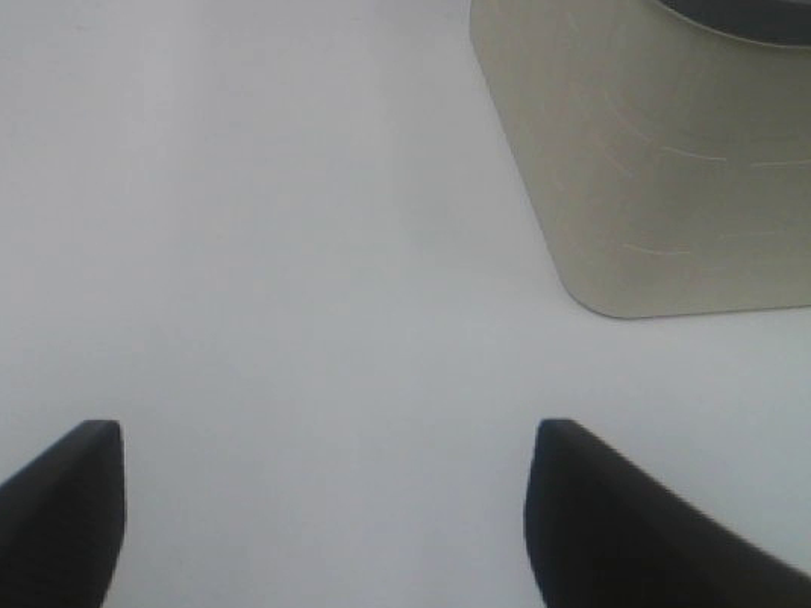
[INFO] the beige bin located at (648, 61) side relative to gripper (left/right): Right.
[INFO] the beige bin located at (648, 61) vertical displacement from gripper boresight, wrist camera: 4.3 cm up.
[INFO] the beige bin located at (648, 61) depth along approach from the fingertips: 21.5 cm.
